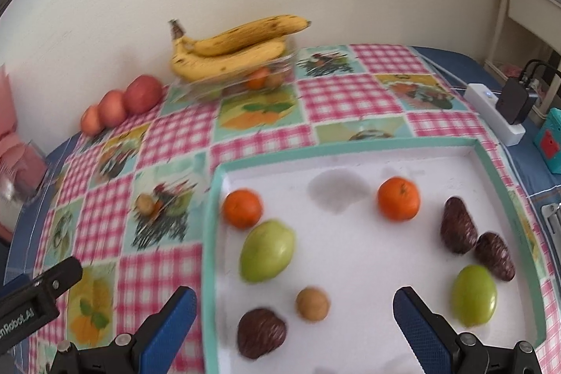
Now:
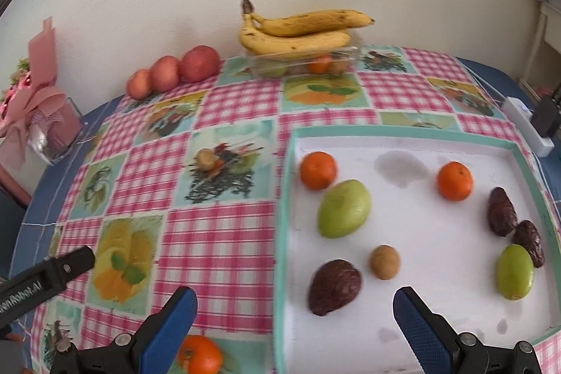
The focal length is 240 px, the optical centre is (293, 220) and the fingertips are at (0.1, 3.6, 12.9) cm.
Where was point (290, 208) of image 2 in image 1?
[216, 253]
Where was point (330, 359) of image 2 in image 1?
out of view
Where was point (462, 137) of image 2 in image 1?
[411, 142]
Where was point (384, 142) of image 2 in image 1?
[318, 163]
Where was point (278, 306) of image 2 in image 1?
[209, 352]
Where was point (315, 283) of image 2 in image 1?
[240, 331]
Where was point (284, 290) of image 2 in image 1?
[215, 337]
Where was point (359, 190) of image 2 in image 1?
[277, 232]
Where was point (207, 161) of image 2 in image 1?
[146, 206]
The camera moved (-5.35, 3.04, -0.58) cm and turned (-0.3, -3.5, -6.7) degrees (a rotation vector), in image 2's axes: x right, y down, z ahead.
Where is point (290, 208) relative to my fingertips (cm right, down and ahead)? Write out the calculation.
Match in image 1: (216, 253)
Lens distortion: small
Without the rotation = (216, 253) rotated by (0.3, 3.5, 6.7) degrees = (229, 243)
Shift in x = 229 - 290 = -61 px
Pixels from centre = 229 - 293 = -64 px
Depth = (focal length * move right - pixels from centre * move ahead) / shift = (240 * (-5.35) - (-64) * (-0.58)) / (-61) = (-1284 - 37.12) / (-61) = -1321.12 / (-61) = 21.7 cm
Right of the camera = (x - centre x) * depth / focal length = (290 - 293) * 21.7 / 240 = -0.3 cm
Down from the camera = (y - centre y) * depth / focal length = (208 - 220) * 21.7 / 240 = -1.1 cm
From the fingertips = (right, down, depth) - fingertips = (-0.3, -1.1, 21.7) - (0.1, 3.6, 12.9) = (-0.4, -4.7, 8.8) cm
Is that point where the fingertips would close? no
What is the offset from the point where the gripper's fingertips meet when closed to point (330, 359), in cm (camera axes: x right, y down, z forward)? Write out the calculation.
Match in image 1: out of view, so can't triangulate
Depth ~ 15.9 cm
Right of the camera ~ 2.8 cm
Down from the camera ~ 10.5 cm
From the fingertips = (right, down, depth) - fingertips = (2.8, 10.5, 15.9) - (0.1, 3.6, 12.9) = (2.7, 6.9, 3.0) cm
Is that point where the fingertips would close? no
